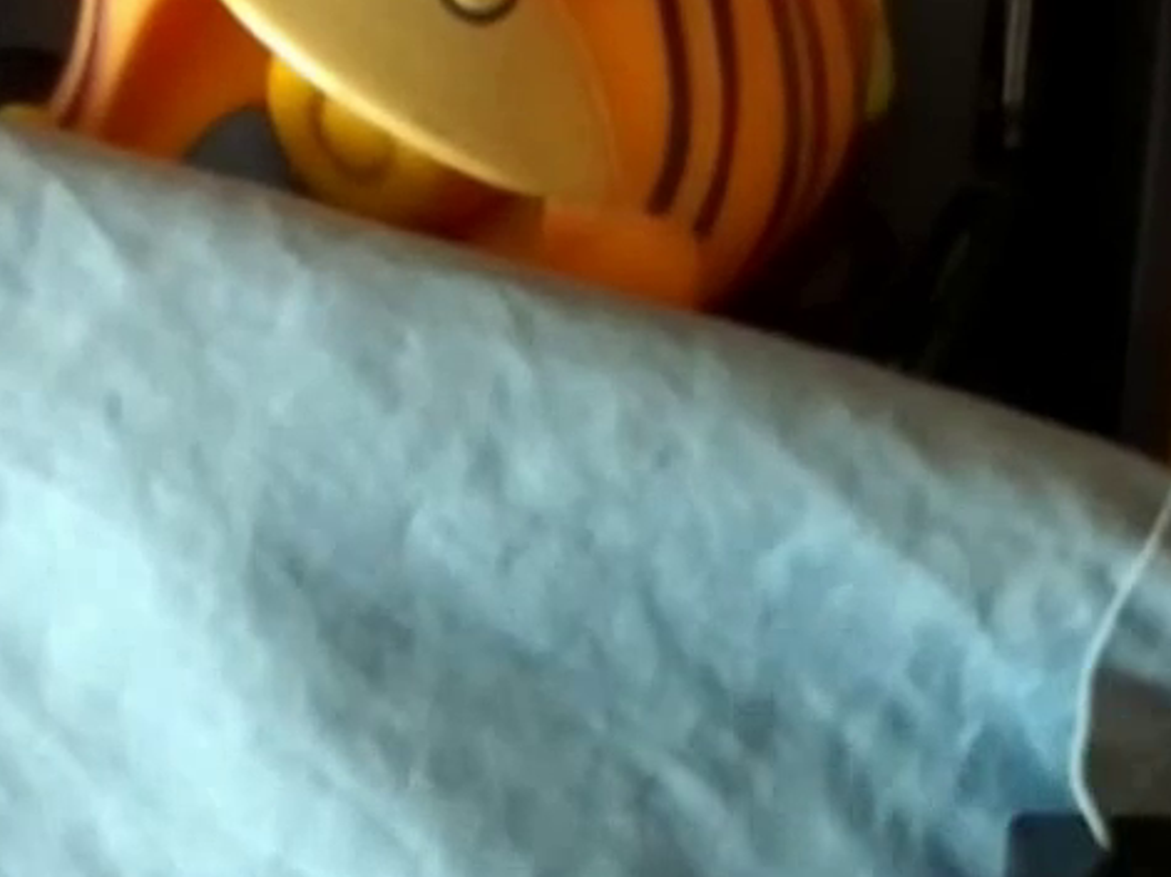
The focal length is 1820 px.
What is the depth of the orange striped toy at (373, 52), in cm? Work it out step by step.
Actual size: about 8.0 cm
Edge pixels: (70, 52), (891, 52)
Size in the image = 891 - 70 = 821 px
Distance from the camera = focal length * actual size / size in the image = 1820 * 8.0 / 821 = 17.7 cm
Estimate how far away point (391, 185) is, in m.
0.17
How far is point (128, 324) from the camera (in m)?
0.15
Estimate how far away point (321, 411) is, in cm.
15.3
